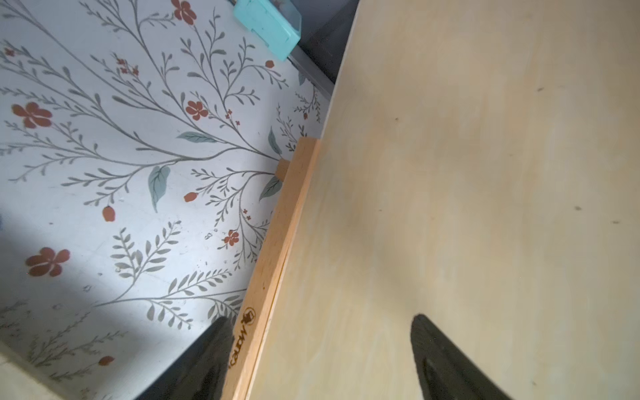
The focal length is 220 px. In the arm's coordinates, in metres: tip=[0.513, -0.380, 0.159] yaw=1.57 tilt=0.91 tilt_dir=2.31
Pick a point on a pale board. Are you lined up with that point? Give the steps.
Pale board: at (485, 190)
Going straight down, the gripper lands at: (213, 275)
Offset right in the picture ≈ 0.103 m
Offset up in the picture ≈ 0.059 m
Picture right, in the arm's axes = (cos(yaw), sin(yaw)) = (cos(1.57), sin(1.57)) = (0.001, 1.000)
Picture up, in the arm's axes = (-sin(yaw), cos(yaw)) = (-1.000, 0.001)
Move = offset right · picture right + offset up · picture up = 0.103 · (0.001, 1.000) + 0.059 · (-1.000, 0.001) = (-0.059, 0.103) m
Target = tip + move = (0.513, -0.380) + (-0.059, 0.103) = (0.454, -0.277) m
Distance to move = √((-0.059)² + 0.103²) = 0.119 m
Lined up (within 0.02 m)? 0.119 ≥ 0.02, so no
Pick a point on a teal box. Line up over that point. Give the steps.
Teal box: at (269, 25)
Going straight down, the gripper lands at: (213, 275)
Offset right in the picture ≈ 0.034 m
Offset up in the picture ≈ 0.217 m
Picture right, in the arm's axes = (cos(yaw), sin(yaw)) = (cos(1.57), sin(1.57)) = (0.001, 1.000)
Picture up, in the arm's axes = (-sin(yaw), cos(yaw)) = (-1.000, 0.001)
Move = offset right · picture right + offset up · picture up = 0.034 · (0.001, 1.000) + 0.217 · (-1.000, 0.001) = (-0.217, 0.034) m
Target = tip + move = (0.513, -0.380) + (-0.217, 0.034) = (0.296, -0.346) m
Distance to move = √((-0.217)² + 0.034²) = 0.220 m
Lined up before the move (within 0.02 m)? 0.220 ≥ 0.02, so no
